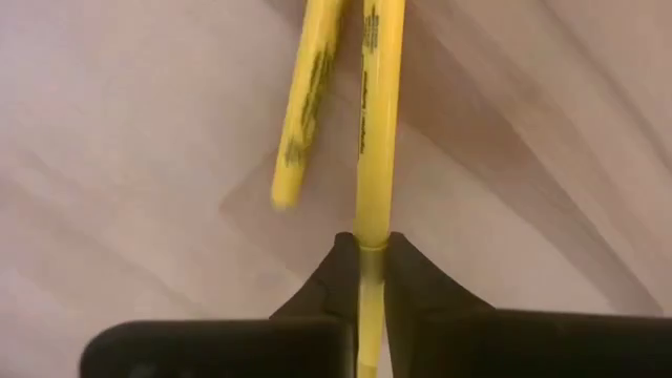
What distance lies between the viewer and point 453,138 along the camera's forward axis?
0.107 metres

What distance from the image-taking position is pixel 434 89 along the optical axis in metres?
0.101

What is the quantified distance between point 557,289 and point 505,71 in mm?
86

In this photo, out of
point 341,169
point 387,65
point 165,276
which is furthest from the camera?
point 165,276

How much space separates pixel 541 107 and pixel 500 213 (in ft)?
0.120

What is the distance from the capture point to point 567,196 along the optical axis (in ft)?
0.368

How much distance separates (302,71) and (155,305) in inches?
4.76

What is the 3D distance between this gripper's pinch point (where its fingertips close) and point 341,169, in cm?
2.7

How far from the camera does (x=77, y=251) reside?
0.138 m

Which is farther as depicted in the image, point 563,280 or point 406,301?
point 563,280

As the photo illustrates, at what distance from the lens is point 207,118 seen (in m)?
0.110

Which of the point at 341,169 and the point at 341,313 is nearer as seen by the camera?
the point at 341,313

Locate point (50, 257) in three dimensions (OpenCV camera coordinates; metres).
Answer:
(-0.118, 0.028, 0.141)

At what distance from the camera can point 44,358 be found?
6.71 inches

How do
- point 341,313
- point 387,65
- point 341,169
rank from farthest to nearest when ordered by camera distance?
point 341,169
point 387,65
point 341,313

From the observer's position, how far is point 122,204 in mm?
127

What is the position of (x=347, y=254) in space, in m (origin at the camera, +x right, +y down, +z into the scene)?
(0.004, 0.016, 0.087)

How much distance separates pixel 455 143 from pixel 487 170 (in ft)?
0.048

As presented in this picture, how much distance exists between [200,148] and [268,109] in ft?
0.092

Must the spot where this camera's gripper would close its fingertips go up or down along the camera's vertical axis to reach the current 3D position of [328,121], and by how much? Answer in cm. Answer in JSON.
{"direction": "up", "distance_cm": 4.0}

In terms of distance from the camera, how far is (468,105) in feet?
0.334

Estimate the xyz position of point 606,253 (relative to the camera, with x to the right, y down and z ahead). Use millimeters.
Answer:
(98, 22, 120)

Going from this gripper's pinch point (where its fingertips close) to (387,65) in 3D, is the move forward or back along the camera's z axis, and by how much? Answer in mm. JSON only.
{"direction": "back", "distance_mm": 25}

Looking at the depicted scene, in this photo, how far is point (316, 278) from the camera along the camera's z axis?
73 millimetres

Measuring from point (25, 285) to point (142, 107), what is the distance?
0.108 meters

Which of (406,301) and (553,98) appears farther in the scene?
(553,98)

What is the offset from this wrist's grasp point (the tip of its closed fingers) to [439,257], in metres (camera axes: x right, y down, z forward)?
(0.029, 0.006, 0.017)
